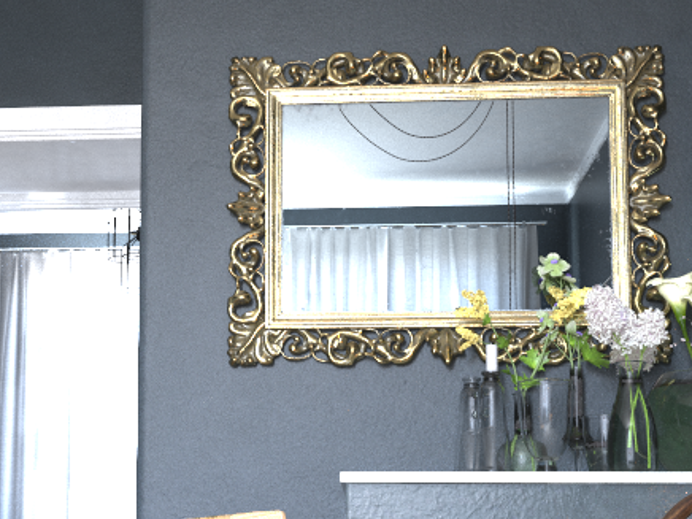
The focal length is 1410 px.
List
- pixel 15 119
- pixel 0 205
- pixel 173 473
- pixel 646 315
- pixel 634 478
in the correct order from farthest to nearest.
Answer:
pixel 0 205, pixel 15 119, pixel 173 473, pixel 646 315, pixel 634 478

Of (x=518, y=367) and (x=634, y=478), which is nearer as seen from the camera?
(x=634, y=478)

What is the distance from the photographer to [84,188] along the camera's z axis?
18.2 feet

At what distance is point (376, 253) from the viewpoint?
343 centimetres

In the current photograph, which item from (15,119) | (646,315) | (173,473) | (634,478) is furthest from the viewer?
(15,119)

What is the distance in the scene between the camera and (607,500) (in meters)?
2.73

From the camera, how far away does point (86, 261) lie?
9.24 m

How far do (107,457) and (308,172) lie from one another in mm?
5894

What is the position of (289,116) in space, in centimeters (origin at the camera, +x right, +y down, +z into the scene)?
(-14, -35, 350)

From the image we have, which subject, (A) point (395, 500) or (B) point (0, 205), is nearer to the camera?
(A) point (395, 500)

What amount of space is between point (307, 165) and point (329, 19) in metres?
0.38

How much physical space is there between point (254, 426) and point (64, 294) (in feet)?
20.1

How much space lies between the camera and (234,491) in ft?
11.0

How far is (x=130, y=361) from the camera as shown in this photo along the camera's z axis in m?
9.15

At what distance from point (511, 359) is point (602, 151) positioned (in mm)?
560

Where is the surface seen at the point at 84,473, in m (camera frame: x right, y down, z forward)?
(-1.69, 1.39, 8.96)

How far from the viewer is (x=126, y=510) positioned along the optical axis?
29.2ft

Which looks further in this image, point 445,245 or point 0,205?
point 0,205

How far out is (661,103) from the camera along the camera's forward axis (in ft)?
11.4

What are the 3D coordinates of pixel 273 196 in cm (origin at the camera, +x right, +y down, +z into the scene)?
(-18, -15, 346)

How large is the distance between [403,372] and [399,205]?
405mm

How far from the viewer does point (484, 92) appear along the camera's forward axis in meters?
3.50

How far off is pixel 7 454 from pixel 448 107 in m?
6.31
